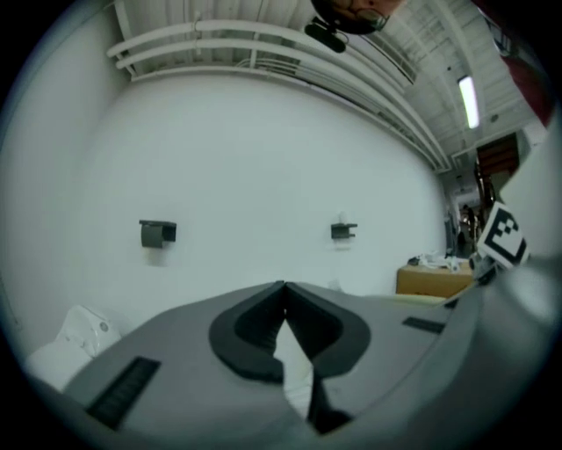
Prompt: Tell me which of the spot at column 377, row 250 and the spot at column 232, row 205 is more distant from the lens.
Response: the spot at column 377, row 250

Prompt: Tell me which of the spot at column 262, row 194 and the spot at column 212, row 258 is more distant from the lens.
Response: the spot at column 262, row 194

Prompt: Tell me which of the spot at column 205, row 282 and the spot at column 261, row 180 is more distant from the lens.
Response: the spot at column 261, row 180

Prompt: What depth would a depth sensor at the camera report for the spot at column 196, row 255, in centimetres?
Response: 62.4 cm

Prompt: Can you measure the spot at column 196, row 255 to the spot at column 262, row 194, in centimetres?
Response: 51.1 cm

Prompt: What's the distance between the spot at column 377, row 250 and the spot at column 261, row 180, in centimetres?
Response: 113.9 cm

